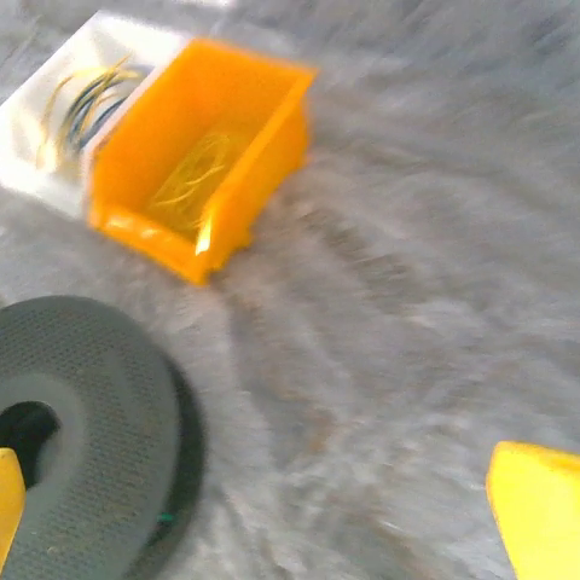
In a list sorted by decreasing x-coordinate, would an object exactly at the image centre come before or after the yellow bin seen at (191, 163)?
before
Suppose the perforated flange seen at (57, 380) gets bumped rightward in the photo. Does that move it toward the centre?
yes
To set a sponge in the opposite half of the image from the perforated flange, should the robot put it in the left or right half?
right
